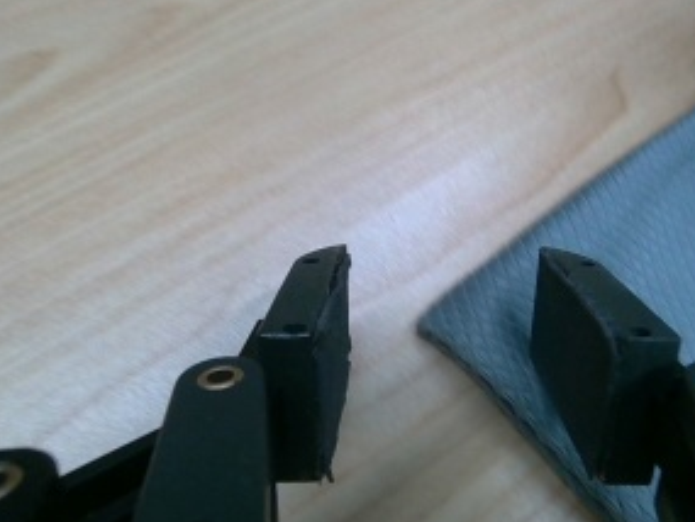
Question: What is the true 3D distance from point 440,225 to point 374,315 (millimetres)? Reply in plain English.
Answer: Somewhere around 29 mm.

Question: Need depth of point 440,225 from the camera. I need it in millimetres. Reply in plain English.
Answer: I'd estimate 127 mm.

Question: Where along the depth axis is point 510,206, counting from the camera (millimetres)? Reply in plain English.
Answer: It's 130 mm away.

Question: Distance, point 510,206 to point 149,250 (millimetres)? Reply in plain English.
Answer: Roughly 86 mm in a straight line.

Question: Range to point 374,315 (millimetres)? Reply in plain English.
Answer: The depth is 116 mm.

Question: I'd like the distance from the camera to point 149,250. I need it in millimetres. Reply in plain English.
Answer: It's roughly 122 mm from the lens.

